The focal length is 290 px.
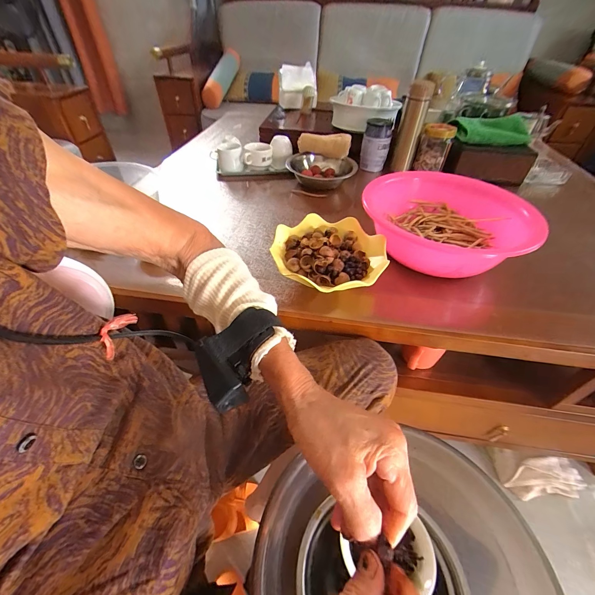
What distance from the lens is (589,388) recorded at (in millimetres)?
518

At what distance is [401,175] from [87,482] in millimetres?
729

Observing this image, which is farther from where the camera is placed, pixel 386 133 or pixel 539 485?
pixel 386 133

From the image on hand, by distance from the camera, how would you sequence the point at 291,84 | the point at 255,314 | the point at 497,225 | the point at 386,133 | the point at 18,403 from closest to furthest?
the point at 18,403 → the point at 255,314 → the point at 497,225 → the point at 386,133 → the point at 291,84

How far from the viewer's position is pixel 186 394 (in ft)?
1.208

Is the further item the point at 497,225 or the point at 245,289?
the point at 497,225

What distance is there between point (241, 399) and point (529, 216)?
60.1cm

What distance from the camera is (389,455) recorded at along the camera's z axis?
192 millimetres

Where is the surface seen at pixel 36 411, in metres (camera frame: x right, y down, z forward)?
(-0.174, 0.076, 0.194)

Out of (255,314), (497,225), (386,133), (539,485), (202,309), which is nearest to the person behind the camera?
(255,314)

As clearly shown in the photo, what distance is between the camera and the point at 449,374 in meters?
0.631

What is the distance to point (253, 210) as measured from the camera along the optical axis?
0.725 m

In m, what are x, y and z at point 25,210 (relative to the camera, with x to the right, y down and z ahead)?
(-0.165, -0.053, 0.176)

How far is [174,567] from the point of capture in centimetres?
27.4

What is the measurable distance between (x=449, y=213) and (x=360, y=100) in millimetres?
530

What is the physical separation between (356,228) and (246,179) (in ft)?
1.591

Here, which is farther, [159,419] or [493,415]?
[493,415]

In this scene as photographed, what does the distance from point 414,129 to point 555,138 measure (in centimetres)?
152.9

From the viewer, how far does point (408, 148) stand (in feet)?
3.107

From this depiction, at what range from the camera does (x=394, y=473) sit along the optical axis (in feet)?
0.624

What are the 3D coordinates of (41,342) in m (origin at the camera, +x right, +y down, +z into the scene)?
(-0.189, 0.033, 0.215)

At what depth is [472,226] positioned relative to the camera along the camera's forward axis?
0.611 meters

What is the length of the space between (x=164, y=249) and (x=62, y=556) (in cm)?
24.7
